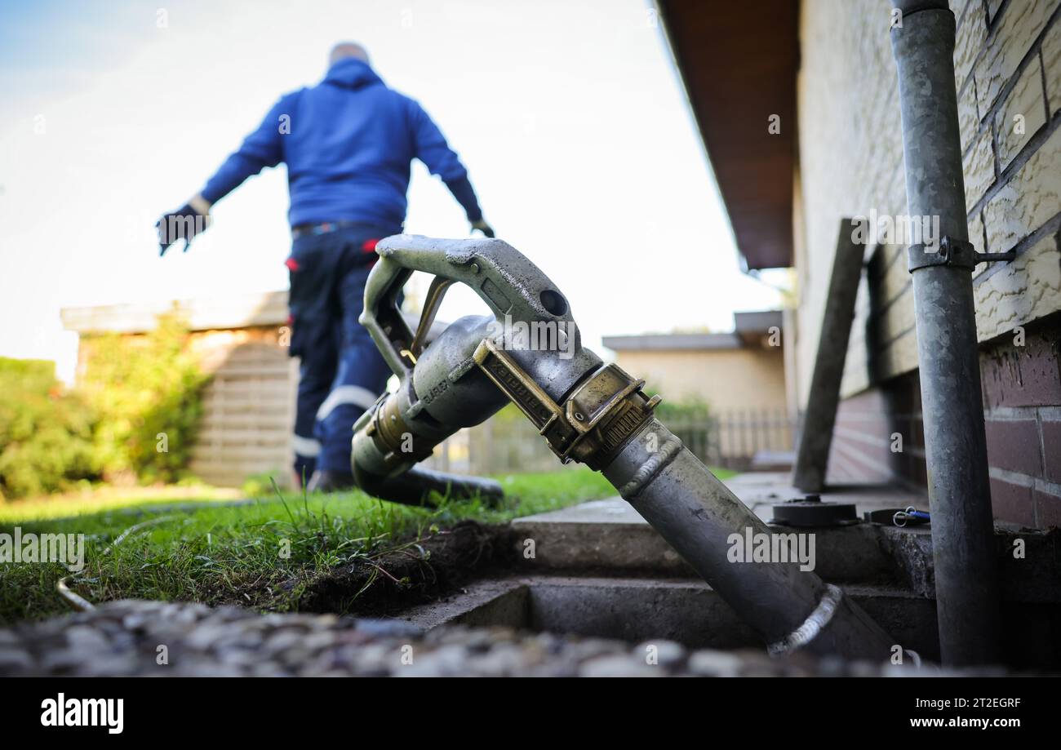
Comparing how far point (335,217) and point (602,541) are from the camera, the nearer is point (602,541).
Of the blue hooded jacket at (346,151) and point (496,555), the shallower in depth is point (496,555).
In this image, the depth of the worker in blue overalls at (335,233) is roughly 10.3 feet.
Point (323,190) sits 10.5 feet from the camera.
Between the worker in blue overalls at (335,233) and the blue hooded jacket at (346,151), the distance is 1.2 feet.
